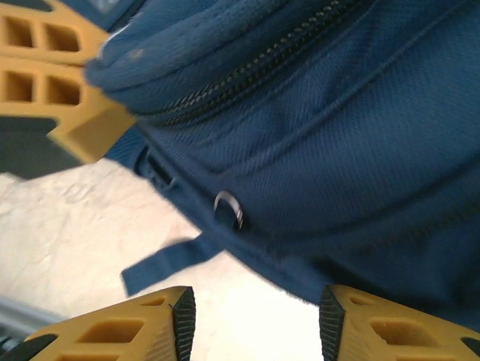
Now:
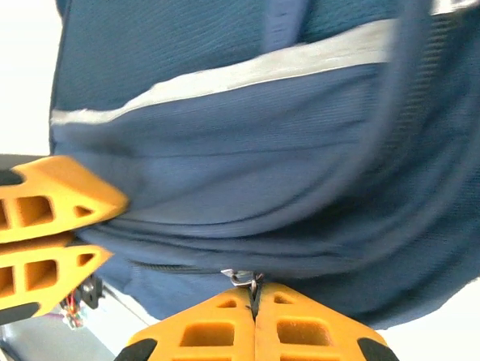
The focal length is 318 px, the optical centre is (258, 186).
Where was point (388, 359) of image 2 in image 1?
on the gripper
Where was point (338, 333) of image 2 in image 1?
on the gripper
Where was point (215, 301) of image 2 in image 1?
on the gripper
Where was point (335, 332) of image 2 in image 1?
on the gripper
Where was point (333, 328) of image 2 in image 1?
on the gripper
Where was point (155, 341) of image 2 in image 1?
on the gripper
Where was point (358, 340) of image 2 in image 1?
on the gripper
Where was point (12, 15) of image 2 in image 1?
out of view
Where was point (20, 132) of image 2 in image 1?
out of view
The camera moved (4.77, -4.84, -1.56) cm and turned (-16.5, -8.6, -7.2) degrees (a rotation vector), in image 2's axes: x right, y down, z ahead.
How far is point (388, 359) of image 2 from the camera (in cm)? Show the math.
Same point in image 1: it moves with the camera, so can't triangulate
Depth by eye ≈ 5.6 cm
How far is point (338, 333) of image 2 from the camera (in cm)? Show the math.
Same point in image 1: it moves with the camera, so can't triangulate
Depth by eye ≈ 6.5 cm
